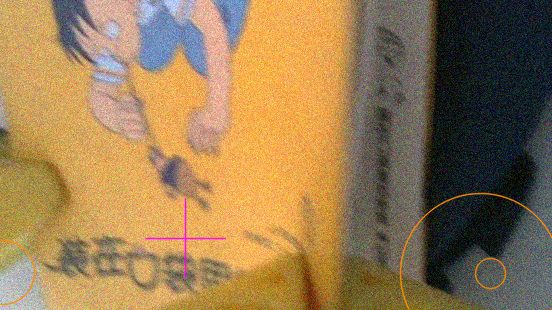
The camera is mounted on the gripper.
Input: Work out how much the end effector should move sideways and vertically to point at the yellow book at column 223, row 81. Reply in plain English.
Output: Needs 2.3cm left and 3.7cm up to point at the yellow book at column 223, row 81.
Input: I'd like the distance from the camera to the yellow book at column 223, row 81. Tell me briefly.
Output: About 9.9cm.
